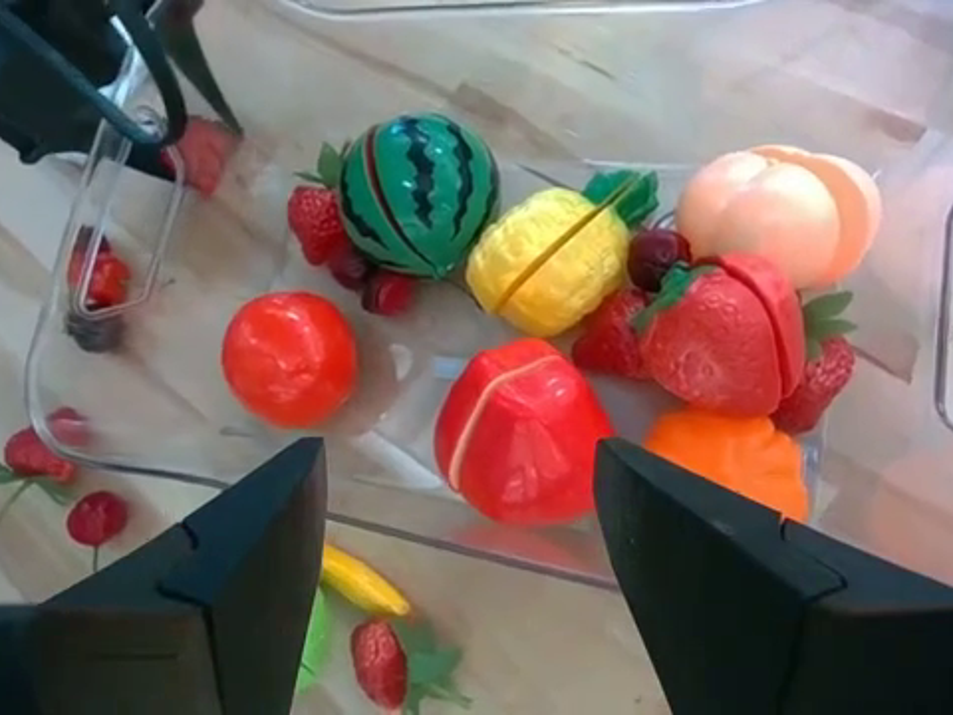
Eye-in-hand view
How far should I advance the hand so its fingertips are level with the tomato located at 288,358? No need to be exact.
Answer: 13 centimetres more.
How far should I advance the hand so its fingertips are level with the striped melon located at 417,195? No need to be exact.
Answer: 15 centimetres more.
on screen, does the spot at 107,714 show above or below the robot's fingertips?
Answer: In the image, the spot at 107,714 is below the robot's fingertips.
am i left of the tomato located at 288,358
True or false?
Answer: False.
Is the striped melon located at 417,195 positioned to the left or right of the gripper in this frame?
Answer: Left for the striped melon located at 417,195.
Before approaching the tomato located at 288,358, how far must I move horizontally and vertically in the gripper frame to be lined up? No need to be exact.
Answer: The gripper should go 6 centimetres left and 3 centimetres down.
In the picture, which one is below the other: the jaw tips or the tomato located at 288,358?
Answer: In the picture, the jaw tips are below the tomato located at 288,358.
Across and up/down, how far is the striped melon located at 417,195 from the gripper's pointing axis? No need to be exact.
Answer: You'd move 1 centimetre left and 3 centimetres up.
